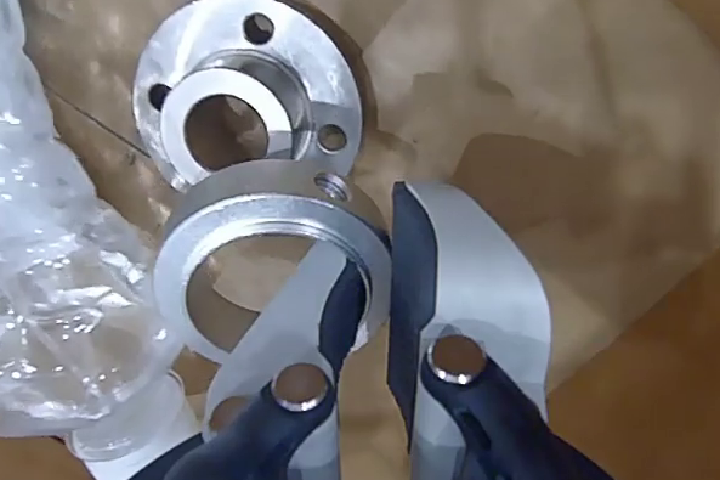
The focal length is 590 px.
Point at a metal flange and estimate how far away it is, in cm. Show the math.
Position in the image: (237, 78)
Edges: (134, 96), (353, 77)
Span in pixels = sqrt((353 - 134)**2 + (96 - 77)**2) = 220 px
Real span ~ 5.4 cm
Depth = focal length * real span / span in pixels = 590 * 5.4 / 220 = 14.5 cm
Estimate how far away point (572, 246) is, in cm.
16.9
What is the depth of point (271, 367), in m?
0.091
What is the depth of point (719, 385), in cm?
15.2
